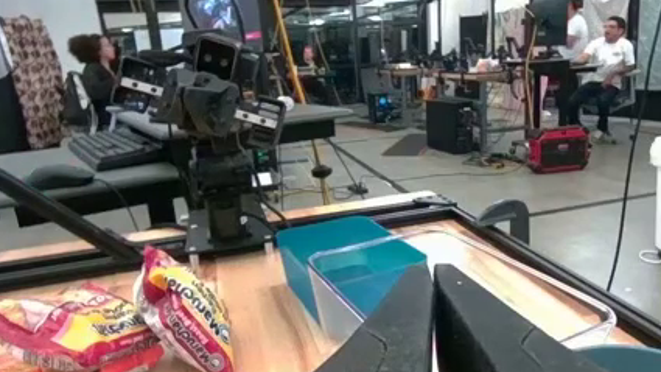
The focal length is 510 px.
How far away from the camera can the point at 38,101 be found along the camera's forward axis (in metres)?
4.87

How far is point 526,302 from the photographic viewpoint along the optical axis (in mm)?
541

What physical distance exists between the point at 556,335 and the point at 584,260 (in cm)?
212.3

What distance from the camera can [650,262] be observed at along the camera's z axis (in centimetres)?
224.8

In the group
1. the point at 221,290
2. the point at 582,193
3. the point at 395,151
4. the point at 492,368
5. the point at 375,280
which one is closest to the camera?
the point at 492,368

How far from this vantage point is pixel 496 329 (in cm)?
7.1

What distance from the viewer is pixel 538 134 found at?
148.79 inches

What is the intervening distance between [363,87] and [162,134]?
175.60 inches

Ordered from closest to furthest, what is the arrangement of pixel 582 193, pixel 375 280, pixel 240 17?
pixel 375 280, pixel 240 17, pixel 582 193

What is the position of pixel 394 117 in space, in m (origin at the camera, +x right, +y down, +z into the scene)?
(0.720, -0.759, 5.580)

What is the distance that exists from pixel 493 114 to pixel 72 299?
4.49 metres

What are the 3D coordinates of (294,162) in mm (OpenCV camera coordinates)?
(-248, -167, 3712)

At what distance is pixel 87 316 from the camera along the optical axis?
0.45 metres

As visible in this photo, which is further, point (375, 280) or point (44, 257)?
point (44, 257)

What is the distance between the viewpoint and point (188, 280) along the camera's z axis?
0.47 m

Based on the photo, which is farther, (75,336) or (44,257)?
(44,257)

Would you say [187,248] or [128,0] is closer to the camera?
[187,248]

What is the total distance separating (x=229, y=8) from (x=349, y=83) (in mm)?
4316

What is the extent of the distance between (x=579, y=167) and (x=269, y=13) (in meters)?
3.48

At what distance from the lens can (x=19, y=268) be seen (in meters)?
0.75

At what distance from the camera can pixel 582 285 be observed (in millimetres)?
542

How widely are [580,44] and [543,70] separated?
480 millimetres

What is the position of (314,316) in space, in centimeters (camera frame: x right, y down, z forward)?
(-1.6, 14.2, 55.1)
